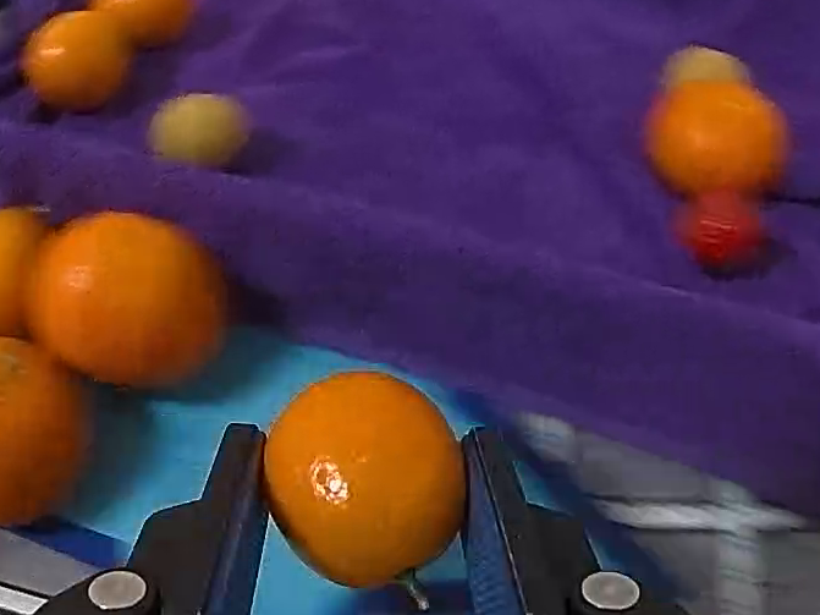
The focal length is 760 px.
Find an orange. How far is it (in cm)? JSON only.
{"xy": [362, 479], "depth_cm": 9.8}
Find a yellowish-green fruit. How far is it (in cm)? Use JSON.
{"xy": [201, 131], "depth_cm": 20.0}
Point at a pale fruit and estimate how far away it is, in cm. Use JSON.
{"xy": [704, 64], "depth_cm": 21.5}
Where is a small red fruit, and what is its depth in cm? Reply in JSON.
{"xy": [720, 229], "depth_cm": 17.3}
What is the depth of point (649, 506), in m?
0.144
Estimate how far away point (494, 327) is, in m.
0.152
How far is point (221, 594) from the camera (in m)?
0.077
